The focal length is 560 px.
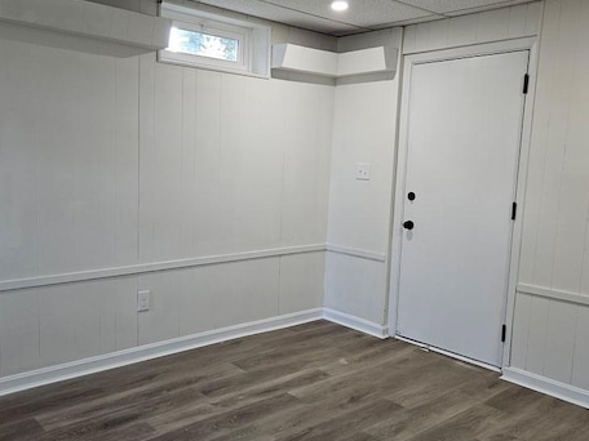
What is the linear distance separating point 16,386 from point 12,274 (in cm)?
64

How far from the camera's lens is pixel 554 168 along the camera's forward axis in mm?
3377

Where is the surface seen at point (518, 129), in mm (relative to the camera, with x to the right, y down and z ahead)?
(1396, -567, 3565)

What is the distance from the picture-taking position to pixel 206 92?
12.4ft

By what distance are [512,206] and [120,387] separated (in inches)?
104

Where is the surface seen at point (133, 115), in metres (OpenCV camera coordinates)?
(-0.99, -0.65, 3.41)

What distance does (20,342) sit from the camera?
3055 mm

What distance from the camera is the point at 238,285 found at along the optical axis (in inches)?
163

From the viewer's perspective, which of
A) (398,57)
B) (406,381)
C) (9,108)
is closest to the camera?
(9,108)

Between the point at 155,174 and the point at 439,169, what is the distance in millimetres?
1968

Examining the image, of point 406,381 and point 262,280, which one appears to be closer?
point 406,381

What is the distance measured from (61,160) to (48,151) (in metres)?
0.09

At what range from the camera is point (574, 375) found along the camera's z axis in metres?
3.32

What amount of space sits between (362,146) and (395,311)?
132 centimetres

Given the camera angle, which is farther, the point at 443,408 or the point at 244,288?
the point at 244,288

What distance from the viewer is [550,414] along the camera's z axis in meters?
3.14

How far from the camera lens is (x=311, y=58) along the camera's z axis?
168 inches

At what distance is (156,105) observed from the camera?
3512 mm

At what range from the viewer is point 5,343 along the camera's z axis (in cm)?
300

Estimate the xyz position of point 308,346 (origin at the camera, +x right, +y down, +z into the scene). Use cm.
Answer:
(10, 92, 407)

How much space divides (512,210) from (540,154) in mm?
393

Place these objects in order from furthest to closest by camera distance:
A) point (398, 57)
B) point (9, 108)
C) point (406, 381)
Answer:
1. point (398, 57)
2. point (406, 381)
3. point (9, 108)

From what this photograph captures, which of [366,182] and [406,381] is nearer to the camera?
[406,381]
